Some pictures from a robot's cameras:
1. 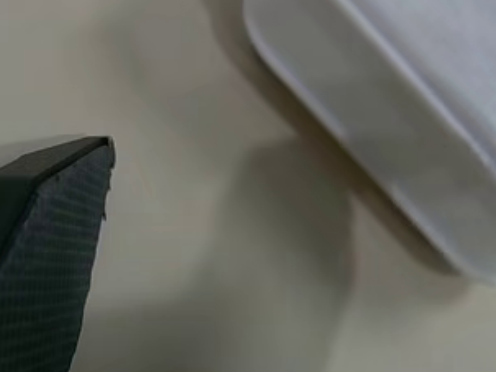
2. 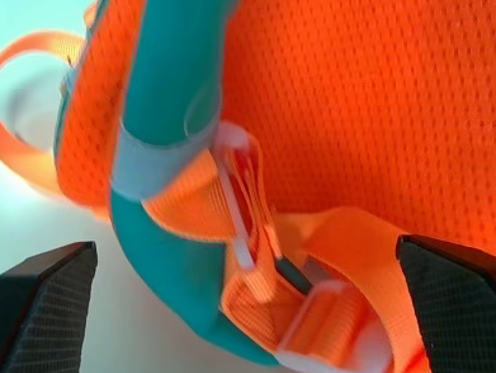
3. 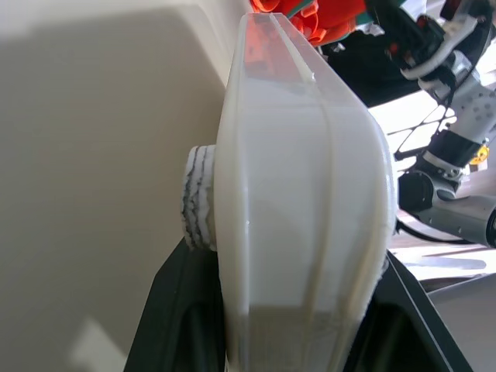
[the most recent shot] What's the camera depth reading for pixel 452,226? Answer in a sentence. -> That's 38.5 cm.
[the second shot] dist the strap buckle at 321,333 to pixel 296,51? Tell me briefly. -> 8.5 cm
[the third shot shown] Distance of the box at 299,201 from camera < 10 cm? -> Yep.
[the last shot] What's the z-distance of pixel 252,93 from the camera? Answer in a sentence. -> I'd estimate 6.9 cm.
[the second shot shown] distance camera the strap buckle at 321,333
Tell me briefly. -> 11.6 cm or so.
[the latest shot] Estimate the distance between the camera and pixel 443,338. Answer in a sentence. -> Pixel 443,338 sits about 5.8 cm away.
